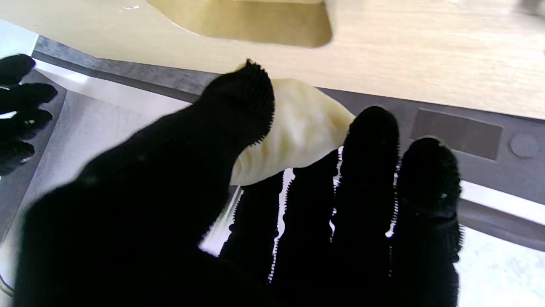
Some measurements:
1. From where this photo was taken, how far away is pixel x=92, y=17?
36.2 cm
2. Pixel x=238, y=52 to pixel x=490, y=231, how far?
44.2 cm
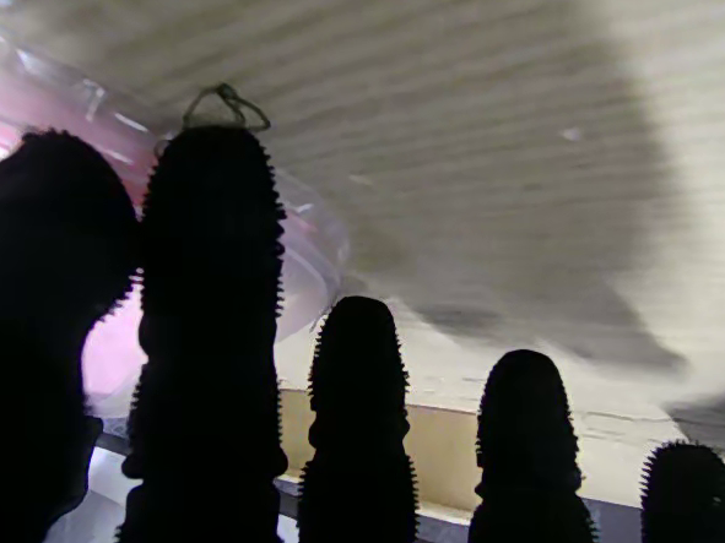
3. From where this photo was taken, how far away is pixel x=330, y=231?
12.0 cm
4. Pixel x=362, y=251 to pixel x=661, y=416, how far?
11.1 cm
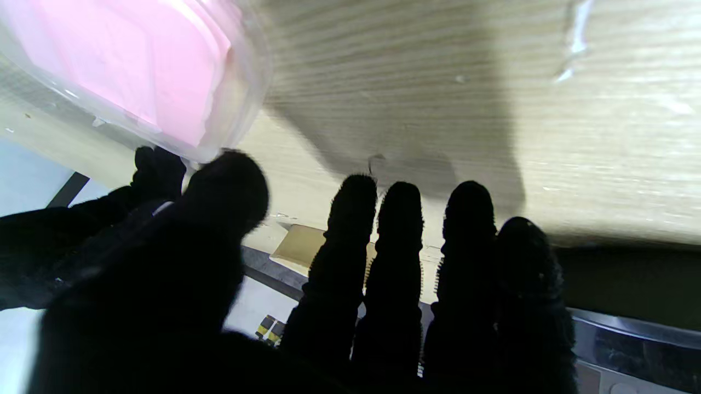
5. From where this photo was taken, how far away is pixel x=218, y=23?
9.6 cm
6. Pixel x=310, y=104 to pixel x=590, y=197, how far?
10.9 cm
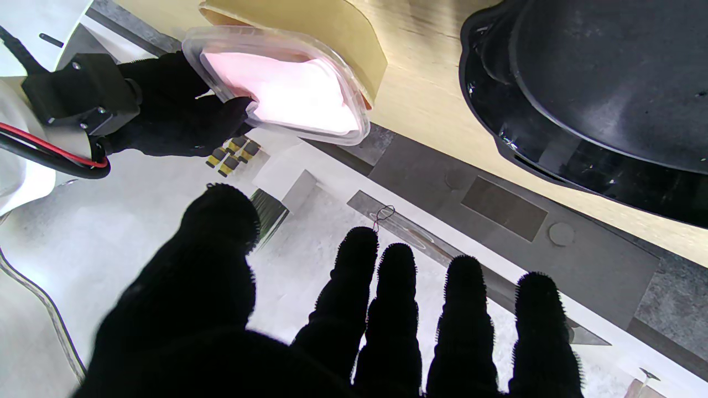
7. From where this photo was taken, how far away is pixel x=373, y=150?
54.2 cm
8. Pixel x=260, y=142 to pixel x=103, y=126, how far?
40.9 cm
